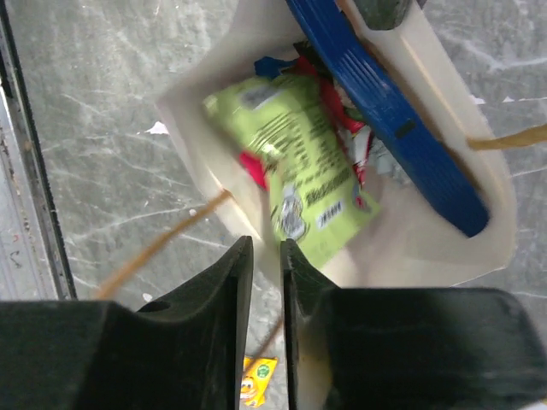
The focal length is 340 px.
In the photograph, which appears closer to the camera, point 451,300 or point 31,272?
point 451,300

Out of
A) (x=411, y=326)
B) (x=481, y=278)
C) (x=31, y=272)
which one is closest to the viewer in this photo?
(x=411, y=326)

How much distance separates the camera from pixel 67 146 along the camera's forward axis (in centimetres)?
31.6

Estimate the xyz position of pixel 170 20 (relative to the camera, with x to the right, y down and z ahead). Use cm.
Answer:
(-9.7, -16.2, 29.6)

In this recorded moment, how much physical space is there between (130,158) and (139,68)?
83 mm

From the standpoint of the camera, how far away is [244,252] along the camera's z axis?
0.426 feet

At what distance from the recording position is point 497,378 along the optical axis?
1.24 inches

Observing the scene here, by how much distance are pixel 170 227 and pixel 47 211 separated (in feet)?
0.404

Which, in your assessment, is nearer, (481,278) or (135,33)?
(135,33)

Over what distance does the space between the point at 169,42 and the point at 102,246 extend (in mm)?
210

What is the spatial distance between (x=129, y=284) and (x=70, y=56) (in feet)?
0.741

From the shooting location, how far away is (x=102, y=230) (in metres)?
0.336

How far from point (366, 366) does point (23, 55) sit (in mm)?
384

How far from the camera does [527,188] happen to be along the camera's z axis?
1.150ft

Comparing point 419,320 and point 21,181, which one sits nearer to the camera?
point 419,320

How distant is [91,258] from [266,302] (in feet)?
0.614

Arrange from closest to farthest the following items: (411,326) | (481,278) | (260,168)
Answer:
1. (411,326)
2. (260,168)
3. (481,278)

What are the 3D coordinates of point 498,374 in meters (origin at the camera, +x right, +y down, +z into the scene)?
(0.021, 0.016, 0.031)

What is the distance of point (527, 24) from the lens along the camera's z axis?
312 millimetres

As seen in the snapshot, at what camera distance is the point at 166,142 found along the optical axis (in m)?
0.320

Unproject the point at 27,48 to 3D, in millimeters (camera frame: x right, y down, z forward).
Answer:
(-224, -137, 295)

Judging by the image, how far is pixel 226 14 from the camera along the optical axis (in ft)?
0.974

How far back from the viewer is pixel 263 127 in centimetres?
16.3
